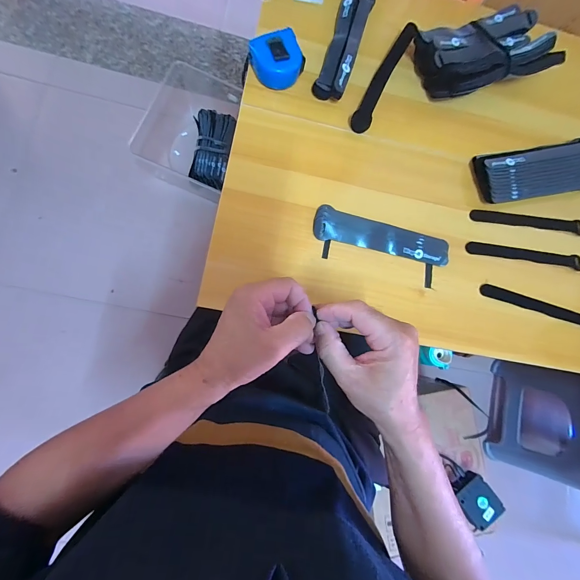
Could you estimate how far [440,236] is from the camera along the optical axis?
455mm

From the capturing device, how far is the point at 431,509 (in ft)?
0.93

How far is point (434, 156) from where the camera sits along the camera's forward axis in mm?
478

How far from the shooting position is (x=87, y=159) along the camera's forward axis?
894mm

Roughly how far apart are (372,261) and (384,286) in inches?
1.55

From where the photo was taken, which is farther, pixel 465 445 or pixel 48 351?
pixel 48 351

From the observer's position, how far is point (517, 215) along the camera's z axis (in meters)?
0.48

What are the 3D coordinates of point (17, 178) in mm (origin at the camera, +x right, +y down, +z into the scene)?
(-776, -316, 867)

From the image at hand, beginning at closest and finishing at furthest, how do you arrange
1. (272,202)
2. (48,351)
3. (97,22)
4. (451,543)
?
(451,543) < (272,202) < (48,351) < (97,22)

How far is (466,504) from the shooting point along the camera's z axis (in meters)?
0.62

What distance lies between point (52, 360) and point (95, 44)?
0.95 metres

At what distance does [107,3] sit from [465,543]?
150.5 centimetres

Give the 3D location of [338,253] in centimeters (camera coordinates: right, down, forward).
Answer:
(6.9, -5.1, 43.1)

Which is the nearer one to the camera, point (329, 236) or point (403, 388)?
point (403, 388)

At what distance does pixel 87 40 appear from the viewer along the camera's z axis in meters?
0.92

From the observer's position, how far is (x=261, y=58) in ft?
1.38

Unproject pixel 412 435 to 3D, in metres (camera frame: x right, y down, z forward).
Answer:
(0.110, 0.130, 0.272)

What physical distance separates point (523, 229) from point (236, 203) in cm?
43.5

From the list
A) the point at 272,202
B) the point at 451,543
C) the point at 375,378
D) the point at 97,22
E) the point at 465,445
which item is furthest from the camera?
the point at 97,22

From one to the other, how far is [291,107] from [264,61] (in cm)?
6.6

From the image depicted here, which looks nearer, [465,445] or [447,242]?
[447,242]

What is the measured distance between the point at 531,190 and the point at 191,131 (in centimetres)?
88.8

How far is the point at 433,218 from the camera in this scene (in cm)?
46.1
